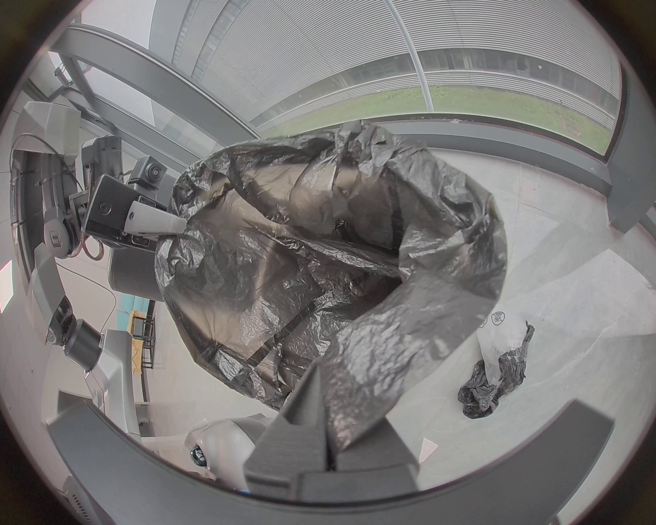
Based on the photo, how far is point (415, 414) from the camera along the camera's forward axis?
249 millimetres

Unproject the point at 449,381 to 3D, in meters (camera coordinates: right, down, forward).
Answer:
(0.220, 0.212, 0.241)

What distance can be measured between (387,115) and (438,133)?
0.619ft

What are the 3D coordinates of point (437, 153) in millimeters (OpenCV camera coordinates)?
(290, -284, 371)

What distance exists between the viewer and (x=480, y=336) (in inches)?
8.37

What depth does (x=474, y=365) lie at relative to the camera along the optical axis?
22.6 cm

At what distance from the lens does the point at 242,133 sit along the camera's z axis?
774 millimetres

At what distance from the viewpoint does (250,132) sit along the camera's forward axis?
802 millimetres

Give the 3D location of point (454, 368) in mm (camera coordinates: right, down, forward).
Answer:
(228, 188, 245)

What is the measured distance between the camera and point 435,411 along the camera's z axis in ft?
0.762

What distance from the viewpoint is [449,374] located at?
0.804ft

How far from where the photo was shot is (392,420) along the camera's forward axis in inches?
10.46

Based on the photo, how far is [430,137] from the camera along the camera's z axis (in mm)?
359
